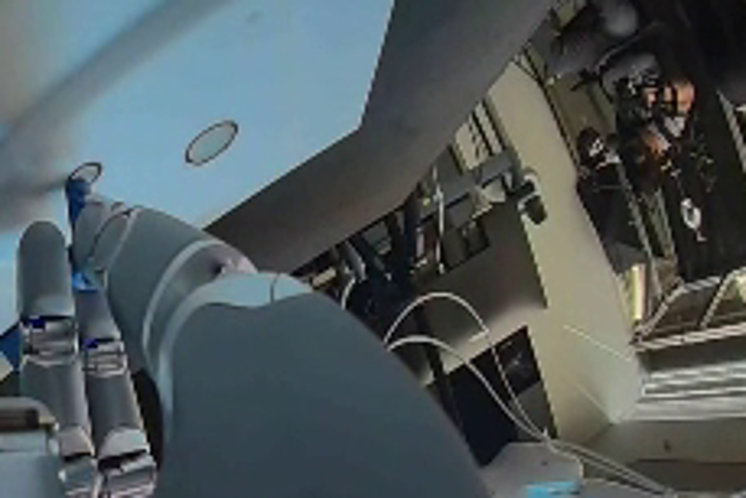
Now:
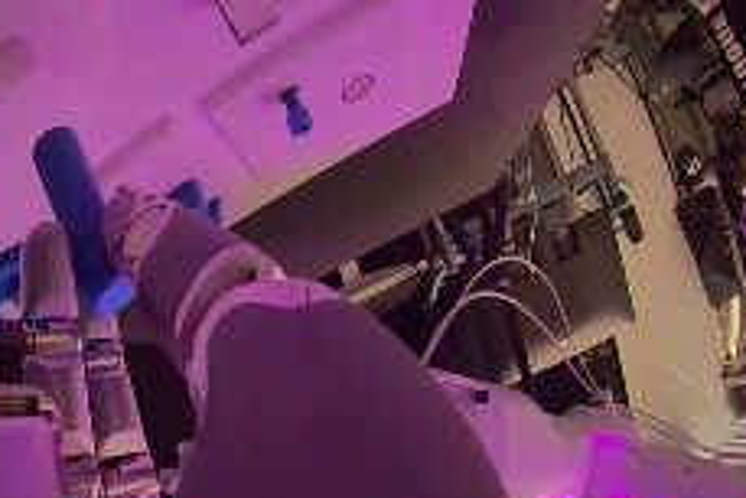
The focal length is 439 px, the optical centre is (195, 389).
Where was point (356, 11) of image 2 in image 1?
[185, 19]
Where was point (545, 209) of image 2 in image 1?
[451, 207]
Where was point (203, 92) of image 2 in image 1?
out of view
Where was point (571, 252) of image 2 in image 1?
[480, 246]
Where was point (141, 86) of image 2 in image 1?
out of view
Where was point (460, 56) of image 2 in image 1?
[371, 73]
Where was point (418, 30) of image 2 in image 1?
[307, 41]
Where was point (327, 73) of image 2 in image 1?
[151, 130]
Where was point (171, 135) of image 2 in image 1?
out of view
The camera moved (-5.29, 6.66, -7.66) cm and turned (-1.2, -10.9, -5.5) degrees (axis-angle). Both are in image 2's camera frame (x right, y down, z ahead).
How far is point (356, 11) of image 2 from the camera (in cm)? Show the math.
Same point in image 1: (185, 19)
Lens distortion: too large to triangulate
Estimated depth ≈ 16.8 cm
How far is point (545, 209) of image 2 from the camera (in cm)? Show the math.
Same point in image 1: (451, 207)
Lens distortion: too large to triangulate
Estimated depth ≈ 116.5 cm
